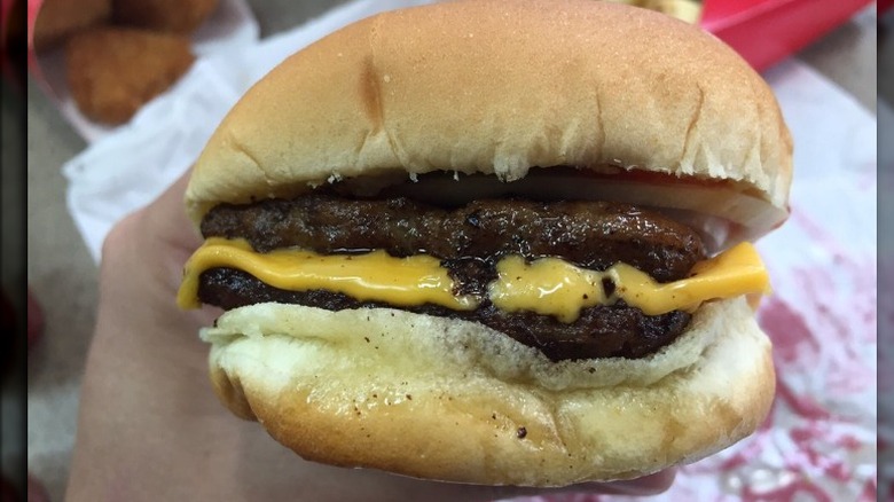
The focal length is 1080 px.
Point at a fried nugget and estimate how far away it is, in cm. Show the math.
Position in the image: (123, 69)
Edges: (69, 84), (190, 51)
Size in the image = √((190 - 69)² + (84 - 51)²) = 125 px
True size ≈ 4.1 cm
Depth = focal length · true size / size in the image = 1080 · 4.1 / 125 = 35.4 cm
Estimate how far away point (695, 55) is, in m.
0.182
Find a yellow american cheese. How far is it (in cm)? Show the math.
Position in the image: (503, 293)
Edges: (187, 271), (765, 289)
Size in the image = √((765 - 187)² + (289 - 271)²) = 578 px
True size ≈ 9.8 cm
Depth = focal length · true size / size in the image = 1080 · 9.8 / 578 = 18.3 cm
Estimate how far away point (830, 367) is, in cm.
29.1
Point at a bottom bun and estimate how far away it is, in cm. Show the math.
Position in the image: (486, 395)
Edges: (211, 377), (766, 409)
Size in the image = √((766 - 211)² + (409 - 377)²) = 556 px
True size ≈ 9.3 cm
Depth = focal length · true size / size in the image = 1080 · 9.3 / 556 = 18.1 cm
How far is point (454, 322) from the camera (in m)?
0.180
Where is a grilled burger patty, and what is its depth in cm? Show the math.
Position in the image: (473, 258)
Edges: (202, 230), (687, 275)
Size in the image = √((687 - 202)² + (275 - 230)²) = 487 px
True size ≈ 8.3 cm
Depth = focal length · true size / size in the image = 1080 · 8.3 / 487 = 18.4 cm
